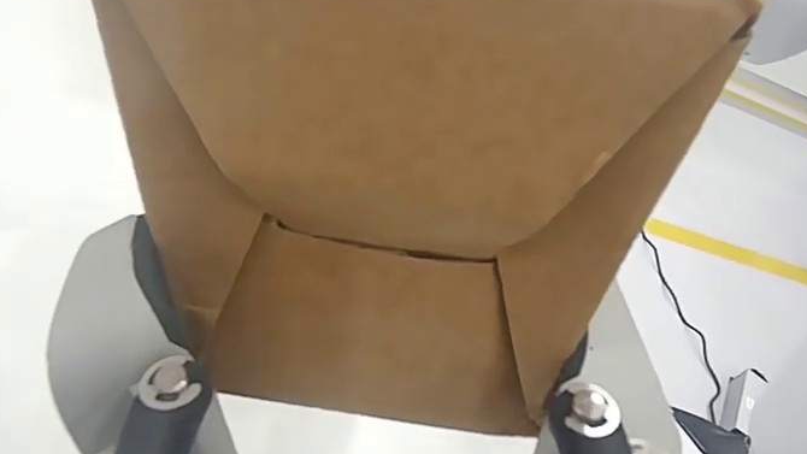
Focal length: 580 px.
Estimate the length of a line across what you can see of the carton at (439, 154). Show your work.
Real span: about 7.9 cm
Endpoints: (119, 104), (663, 189)
Apparent span = sqrt((663 - 119)^2 + (189 - 104)^2) = 551 px
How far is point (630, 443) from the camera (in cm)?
8.8
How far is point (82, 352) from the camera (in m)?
0.089
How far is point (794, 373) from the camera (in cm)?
46.8
